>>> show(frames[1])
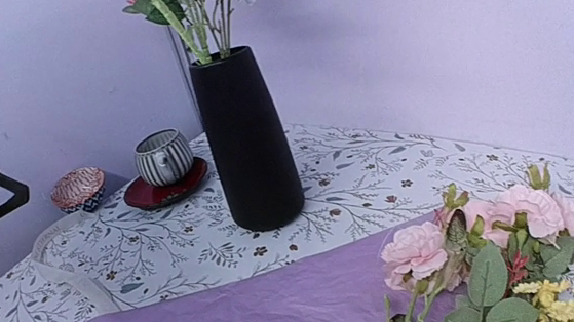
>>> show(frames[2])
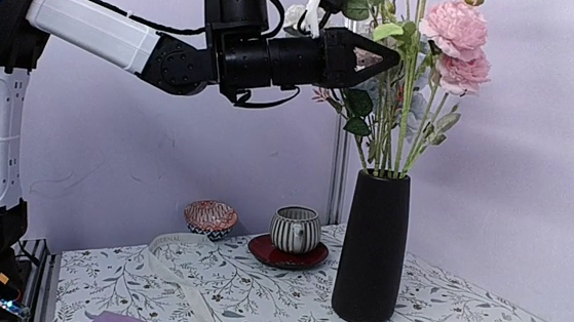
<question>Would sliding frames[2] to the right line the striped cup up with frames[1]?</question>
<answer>no</answer>
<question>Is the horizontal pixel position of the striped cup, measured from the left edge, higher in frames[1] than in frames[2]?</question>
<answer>no</answer>
